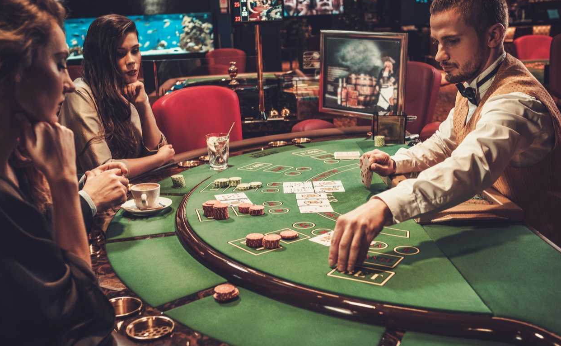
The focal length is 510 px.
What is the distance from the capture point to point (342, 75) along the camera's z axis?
133 inches

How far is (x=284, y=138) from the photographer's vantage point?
3.08 m

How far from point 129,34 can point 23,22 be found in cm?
198

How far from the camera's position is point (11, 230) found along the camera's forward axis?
866mm

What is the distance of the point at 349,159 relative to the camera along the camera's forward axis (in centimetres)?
250

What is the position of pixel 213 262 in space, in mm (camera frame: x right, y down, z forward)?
(-186, 249, 1427)

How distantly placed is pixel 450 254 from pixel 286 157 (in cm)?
130

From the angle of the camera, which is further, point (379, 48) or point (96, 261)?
point (379, 48)

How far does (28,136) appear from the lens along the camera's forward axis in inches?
40.4

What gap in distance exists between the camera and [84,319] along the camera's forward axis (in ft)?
3.30

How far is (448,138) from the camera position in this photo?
2220 millimetres

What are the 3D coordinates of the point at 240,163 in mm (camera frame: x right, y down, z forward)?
(-197, -47, 2515)

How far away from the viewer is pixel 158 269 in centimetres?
145

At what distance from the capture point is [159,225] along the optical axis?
180cm

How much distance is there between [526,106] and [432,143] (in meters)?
0.59

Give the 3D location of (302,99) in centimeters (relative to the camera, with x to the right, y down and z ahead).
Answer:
(21, -70, 489)

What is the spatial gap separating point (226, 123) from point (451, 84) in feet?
10.5

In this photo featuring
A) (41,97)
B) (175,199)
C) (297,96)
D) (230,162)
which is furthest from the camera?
(297,96)

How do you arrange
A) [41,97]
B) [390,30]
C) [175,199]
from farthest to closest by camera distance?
[390,30] → [175,199] → [41,97]

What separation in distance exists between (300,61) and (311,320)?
21.3ft

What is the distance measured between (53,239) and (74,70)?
6.84 meters

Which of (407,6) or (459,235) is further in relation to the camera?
(407,6)

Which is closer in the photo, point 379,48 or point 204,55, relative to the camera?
point 379,48
